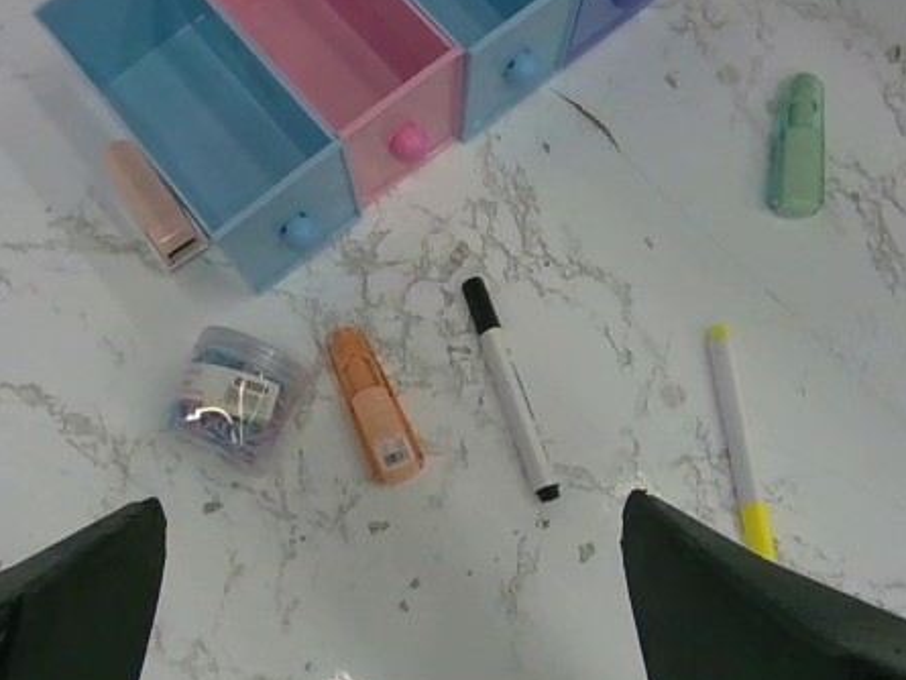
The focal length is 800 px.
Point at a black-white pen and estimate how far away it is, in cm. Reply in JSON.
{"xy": [510, 385], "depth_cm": 40.6}
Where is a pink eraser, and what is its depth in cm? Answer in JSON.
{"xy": [155, 204], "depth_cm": 41.1}
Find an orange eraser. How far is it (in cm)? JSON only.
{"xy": [377, 404], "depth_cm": 40.3}
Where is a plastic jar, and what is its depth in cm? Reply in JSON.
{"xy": [235, 393], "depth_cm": 36.2}
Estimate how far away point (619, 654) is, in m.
0.38
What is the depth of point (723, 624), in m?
0.10
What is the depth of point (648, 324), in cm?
42.1
